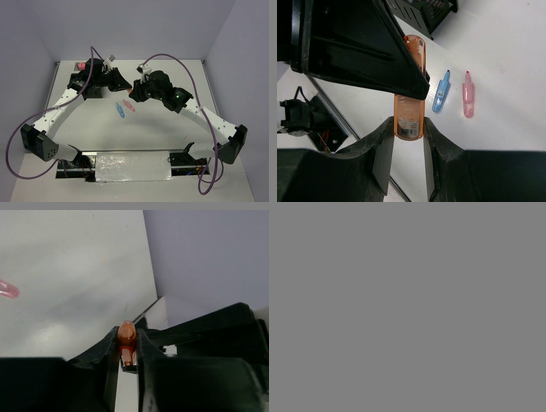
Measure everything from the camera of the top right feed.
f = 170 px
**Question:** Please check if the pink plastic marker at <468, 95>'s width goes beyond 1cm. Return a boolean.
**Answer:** true

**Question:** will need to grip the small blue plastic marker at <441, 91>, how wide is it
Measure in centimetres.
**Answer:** ~2.7cm

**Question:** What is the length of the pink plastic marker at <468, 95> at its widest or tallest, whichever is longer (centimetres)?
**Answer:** ~11.5cm

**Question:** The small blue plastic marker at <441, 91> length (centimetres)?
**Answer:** ~11.4cm

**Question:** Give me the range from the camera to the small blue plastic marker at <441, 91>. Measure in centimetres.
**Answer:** ~41.4cm

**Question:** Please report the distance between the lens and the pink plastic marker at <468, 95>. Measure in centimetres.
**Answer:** ~39.4cm

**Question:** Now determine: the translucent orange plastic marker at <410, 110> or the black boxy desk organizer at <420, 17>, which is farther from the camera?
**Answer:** the black boxy desk organizer

